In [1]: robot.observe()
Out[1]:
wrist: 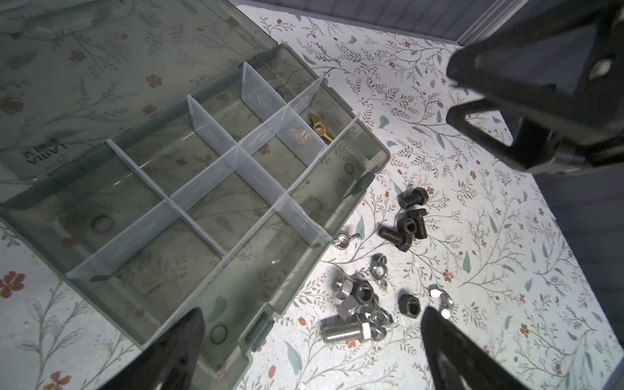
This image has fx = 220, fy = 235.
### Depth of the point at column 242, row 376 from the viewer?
6.4 in.

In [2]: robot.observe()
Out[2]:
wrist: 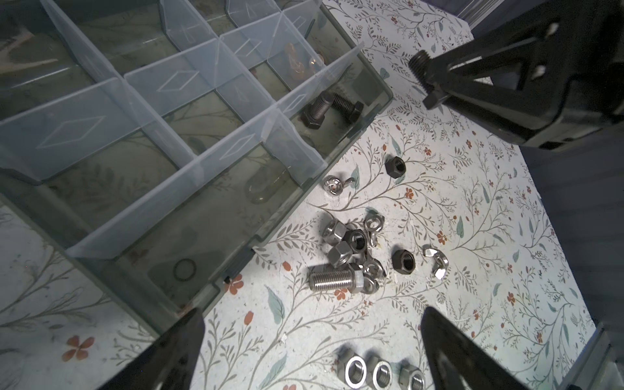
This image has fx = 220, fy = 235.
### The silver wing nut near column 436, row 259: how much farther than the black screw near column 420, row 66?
4.7 in.

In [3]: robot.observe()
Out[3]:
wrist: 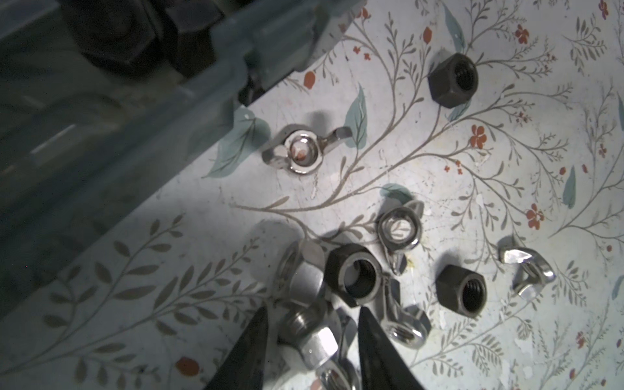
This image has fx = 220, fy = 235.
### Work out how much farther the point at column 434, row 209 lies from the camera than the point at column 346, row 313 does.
0.8 in.

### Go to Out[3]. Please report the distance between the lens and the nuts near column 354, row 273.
4.4 in.

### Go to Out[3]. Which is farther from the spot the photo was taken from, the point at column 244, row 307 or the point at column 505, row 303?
The point at column 505, row 303.

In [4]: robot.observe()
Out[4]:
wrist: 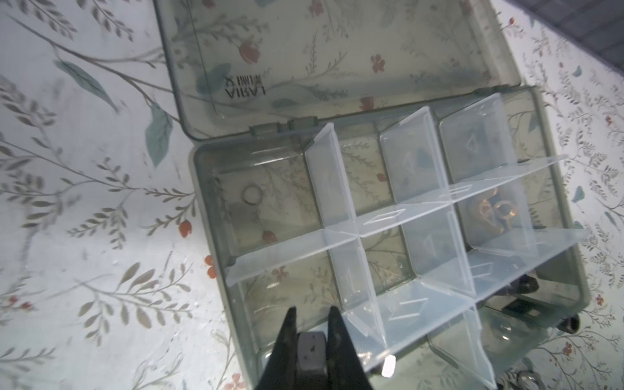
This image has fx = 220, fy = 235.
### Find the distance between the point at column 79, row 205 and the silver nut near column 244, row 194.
3.7 in.

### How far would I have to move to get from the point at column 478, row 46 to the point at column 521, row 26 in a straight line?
3.7 in.

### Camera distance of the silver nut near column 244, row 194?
6.3 in.

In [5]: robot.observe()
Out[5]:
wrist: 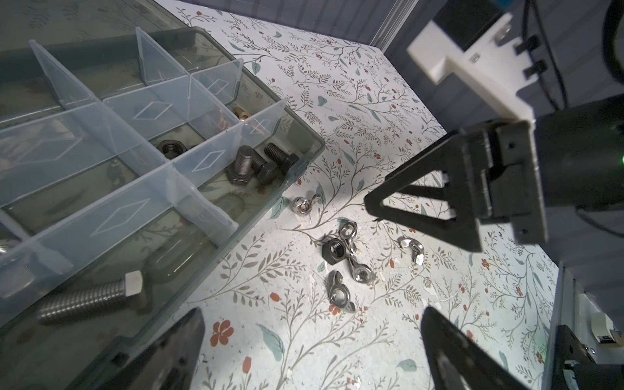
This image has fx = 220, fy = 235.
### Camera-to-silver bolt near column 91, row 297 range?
5.1 in.

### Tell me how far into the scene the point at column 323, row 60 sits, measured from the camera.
18.3 in.

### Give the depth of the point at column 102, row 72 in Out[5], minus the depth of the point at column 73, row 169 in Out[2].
1.9 in.

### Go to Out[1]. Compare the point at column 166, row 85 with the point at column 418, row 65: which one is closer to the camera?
The point at column 166, row 85.

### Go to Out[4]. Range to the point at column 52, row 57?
5.2 in.

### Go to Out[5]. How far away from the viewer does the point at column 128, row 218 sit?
5.8 in.

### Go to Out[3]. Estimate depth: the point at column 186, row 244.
3.5 in.

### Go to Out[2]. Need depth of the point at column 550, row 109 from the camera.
4.3 in.

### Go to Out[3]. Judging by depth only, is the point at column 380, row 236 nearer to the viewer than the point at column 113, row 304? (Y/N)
N.

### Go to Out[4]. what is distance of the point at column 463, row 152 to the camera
8.0 in.

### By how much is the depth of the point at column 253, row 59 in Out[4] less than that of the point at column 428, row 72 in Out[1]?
11.9 in.

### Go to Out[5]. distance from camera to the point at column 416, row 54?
5.6 in.

